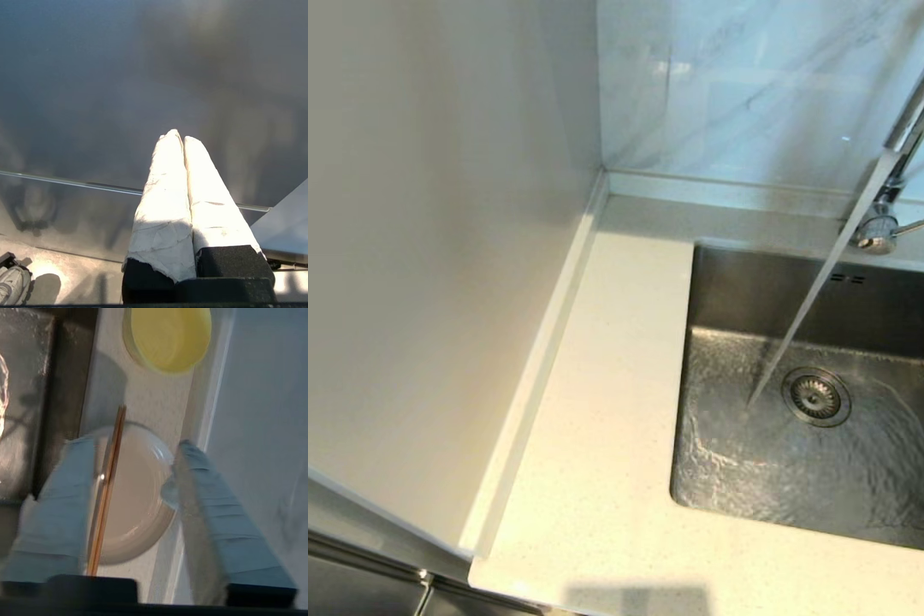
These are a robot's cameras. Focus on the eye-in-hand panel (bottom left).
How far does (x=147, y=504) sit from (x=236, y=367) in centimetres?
24.1

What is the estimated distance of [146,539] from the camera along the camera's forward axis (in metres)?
0.41

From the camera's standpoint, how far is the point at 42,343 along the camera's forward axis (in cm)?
51.0

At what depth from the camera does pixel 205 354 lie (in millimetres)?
420

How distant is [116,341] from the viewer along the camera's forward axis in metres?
0.36

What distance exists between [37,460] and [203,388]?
1.123ft

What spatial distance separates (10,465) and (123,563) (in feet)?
0.99

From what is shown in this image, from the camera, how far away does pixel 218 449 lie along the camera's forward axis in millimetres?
437

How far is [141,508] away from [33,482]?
26.2 cm

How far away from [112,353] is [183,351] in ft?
0.34

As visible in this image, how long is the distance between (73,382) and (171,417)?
158 mm

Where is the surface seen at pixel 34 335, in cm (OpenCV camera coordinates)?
(-22.9, -24.5, 50.0)

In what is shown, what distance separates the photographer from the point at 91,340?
1.188 feet

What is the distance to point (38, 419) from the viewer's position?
0.53 metres

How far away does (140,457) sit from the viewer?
1.306ft

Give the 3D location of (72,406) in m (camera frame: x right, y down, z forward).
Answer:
(-0.121, -0.083, 0.396)

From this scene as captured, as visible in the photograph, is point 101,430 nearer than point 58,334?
Yes

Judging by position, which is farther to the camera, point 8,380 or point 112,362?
point 8,380

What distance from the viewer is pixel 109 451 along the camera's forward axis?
363 millimetres

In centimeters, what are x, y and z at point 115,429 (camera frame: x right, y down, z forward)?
(-5.2, -4.3, 36.2)

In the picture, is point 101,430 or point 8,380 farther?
point 8,380
